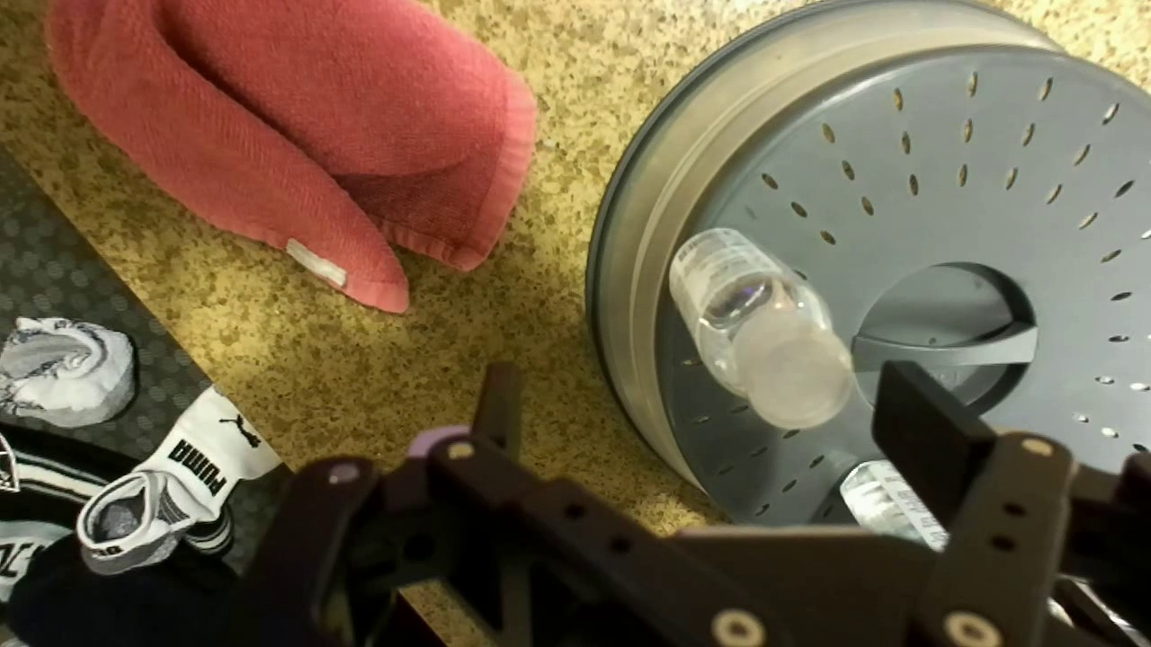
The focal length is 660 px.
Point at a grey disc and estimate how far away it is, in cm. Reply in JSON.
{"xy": [929, 167], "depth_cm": 22.4}
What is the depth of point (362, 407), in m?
0.346
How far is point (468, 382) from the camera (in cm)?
34.1
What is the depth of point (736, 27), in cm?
28.8
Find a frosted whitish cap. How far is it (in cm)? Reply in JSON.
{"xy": [797, 376], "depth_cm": 14.7}
